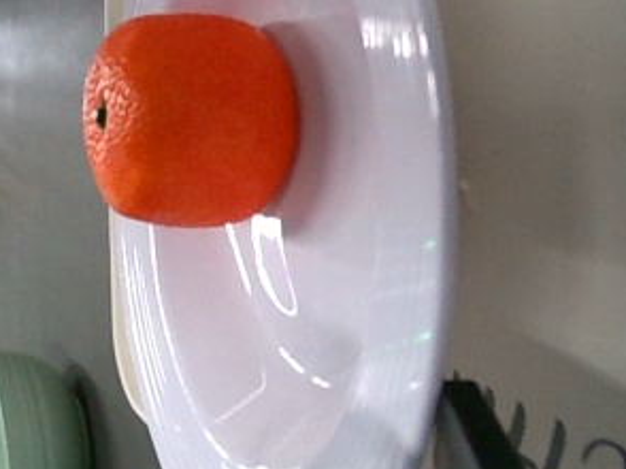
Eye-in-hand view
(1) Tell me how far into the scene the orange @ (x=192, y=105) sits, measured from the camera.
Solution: about 23.3 cm
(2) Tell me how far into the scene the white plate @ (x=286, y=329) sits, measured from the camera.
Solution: about 27.2 cm
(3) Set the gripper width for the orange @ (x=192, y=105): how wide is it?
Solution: about 6.5 cm
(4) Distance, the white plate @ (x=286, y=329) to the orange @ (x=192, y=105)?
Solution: about 8.8 cm
